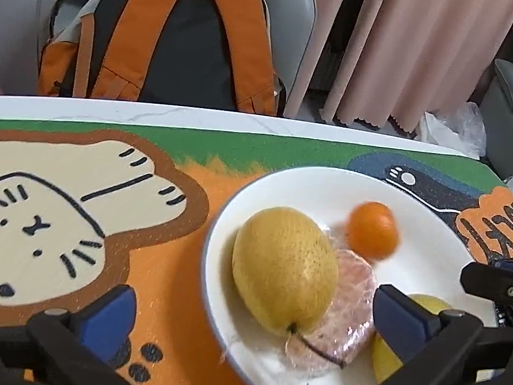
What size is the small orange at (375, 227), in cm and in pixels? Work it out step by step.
Actual size ≈ 4.0 cm
Endpoints: (357, 253), (389, 208)
Apparent size = √((389 - 357)² + (253 - 208)²) = 55 px
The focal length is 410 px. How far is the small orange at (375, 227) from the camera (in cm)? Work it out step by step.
Depth = focal length × actual size / apparent size = 410 × 4.0 / 55 = 29.8 cm
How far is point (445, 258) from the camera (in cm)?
29.3
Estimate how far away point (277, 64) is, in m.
0.669
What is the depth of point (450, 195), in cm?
40.8
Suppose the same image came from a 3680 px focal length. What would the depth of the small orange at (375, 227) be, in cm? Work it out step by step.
Depth = focal length × actual size / apparent size = 3680 × 4.0 / 55 = 267.6 cm
